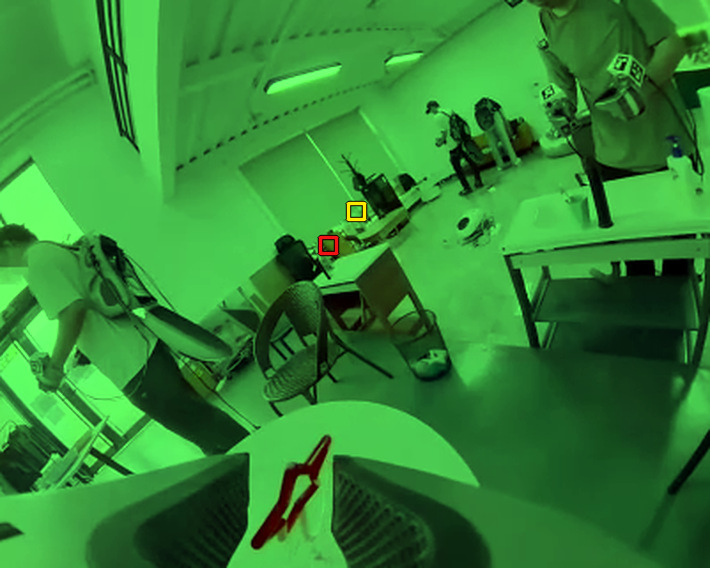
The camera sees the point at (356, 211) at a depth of 5.06m.
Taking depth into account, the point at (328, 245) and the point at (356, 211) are 1.56m apart.
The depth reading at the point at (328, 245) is 3.79m.
